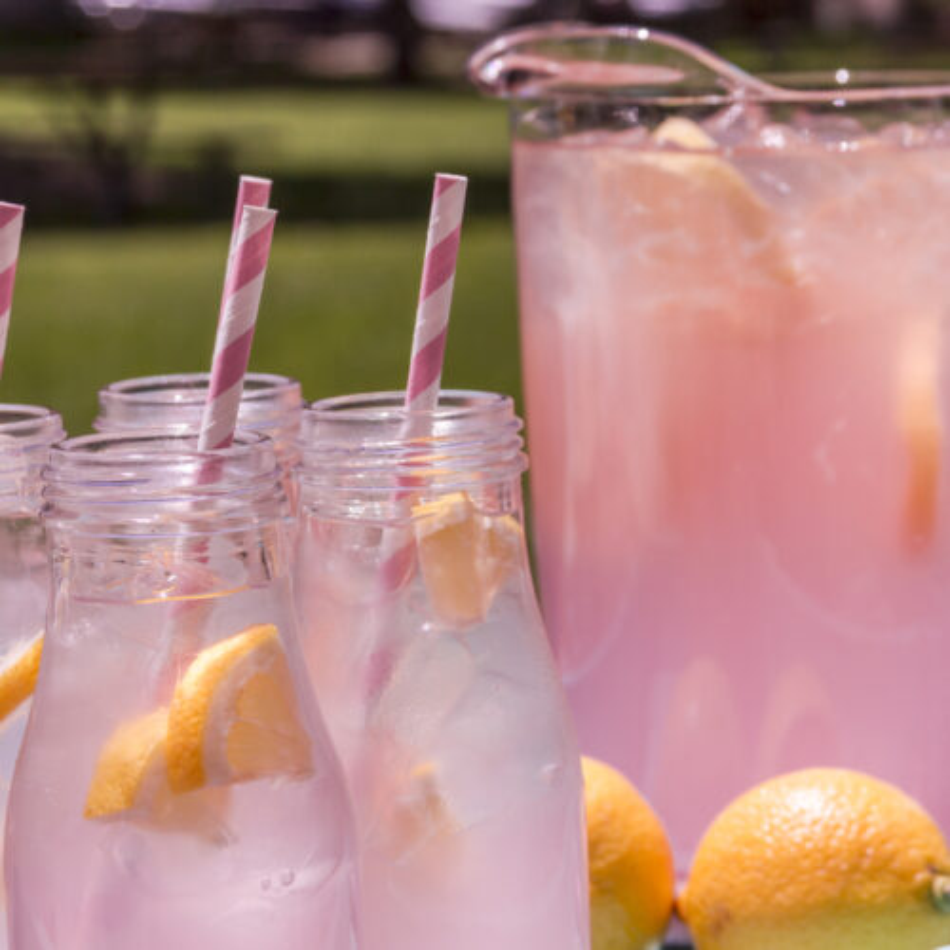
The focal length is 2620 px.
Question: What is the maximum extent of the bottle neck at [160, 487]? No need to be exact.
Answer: My estimate is 2 in.

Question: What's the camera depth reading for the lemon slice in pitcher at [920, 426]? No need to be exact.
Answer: 28 in, roughly.

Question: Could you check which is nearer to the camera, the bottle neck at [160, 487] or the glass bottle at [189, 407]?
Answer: Should be the bottle neck.

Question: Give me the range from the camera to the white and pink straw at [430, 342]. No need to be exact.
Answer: About 22 in.

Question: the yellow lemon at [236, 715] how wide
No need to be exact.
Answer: Close to 1 in.

